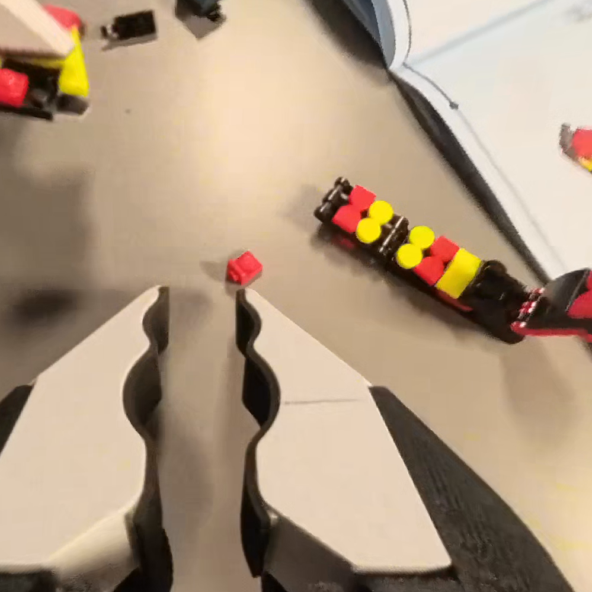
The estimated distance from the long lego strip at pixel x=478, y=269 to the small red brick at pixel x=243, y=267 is 7.5 centimeters.
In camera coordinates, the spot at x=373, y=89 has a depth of 20.3 centimeters.
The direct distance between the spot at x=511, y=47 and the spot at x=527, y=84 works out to 1.8 centimeters.
